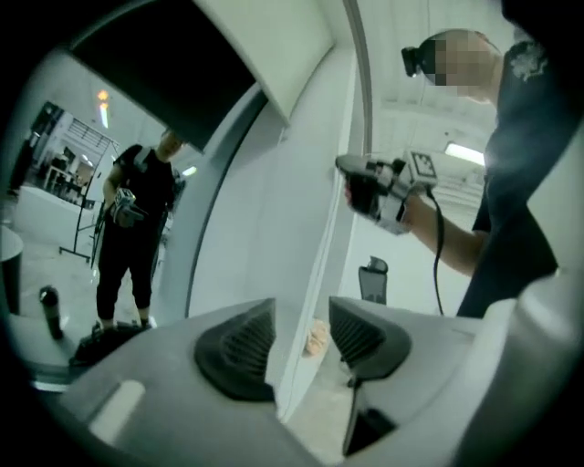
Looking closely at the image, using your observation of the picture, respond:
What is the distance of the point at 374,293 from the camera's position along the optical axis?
1.137 meters

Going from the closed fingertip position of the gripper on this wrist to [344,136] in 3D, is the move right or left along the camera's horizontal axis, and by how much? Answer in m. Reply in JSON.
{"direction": "right", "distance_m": 0.119}

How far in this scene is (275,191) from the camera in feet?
1.002

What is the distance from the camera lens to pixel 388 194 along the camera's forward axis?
0.203 metres

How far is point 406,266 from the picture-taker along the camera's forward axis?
6.294 feet

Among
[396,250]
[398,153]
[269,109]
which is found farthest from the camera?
[396,250]

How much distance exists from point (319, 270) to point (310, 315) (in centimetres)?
10.4

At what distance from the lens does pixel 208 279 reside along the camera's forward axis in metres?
0.335

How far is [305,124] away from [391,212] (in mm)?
324

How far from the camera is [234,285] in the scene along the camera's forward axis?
0.291 meters

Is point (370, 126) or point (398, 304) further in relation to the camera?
point (398, 304)

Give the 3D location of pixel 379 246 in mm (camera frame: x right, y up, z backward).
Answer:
(1438, -263, -2160)

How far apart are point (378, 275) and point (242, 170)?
143.3 centimetres

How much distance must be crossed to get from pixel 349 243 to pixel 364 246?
1.528m

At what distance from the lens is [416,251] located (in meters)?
1.908

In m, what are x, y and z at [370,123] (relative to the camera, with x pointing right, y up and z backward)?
(0.854, 1.249, -1.228)

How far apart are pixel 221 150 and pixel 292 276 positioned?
23.01 inches

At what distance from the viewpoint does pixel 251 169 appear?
0.364m

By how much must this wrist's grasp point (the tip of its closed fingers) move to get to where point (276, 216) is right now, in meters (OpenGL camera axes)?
(-0.048, 0.085, -0.177)

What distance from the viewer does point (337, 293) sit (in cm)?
89.9

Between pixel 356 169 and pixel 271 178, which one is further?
pixel 271 178

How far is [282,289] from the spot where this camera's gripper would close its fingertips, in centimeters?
14.9

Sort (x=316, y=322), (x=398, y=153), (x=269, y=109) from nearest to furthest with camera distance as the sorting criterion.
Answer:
(x=269, y=109) < (x=316, y=322) < (x=398, y=153)

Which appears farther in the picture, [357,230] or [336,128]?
[357,230]

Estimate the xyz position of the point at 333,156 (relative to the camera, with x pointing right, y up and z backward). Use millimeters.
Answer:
(82, 164, -271)

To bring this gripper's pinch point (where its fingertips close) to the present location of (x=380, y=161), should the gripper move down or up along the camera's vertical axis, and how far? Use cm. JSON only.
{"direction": "up", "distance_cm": 17.3}

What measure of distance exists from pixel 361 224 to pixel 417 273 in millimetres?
1304
